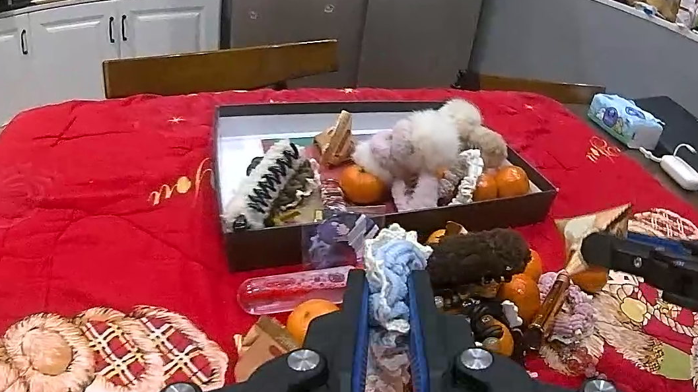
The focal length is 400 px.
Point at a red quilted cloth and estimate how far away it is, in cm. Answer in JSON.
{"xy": [59, 224], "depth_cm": 28.4}
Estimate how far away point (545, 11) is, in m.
1.271
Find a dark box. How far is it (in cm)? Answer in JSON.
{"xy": [242, 126], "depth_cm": 46.3}
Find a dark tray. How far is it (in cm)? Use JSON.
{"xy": [275, 245], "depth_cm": 29.4}
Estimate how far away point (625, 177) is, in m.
0.544
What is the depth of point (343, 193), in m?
0.385
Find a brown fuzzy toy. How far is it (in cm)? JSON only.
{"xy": [477, 257], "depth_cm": 23.3}
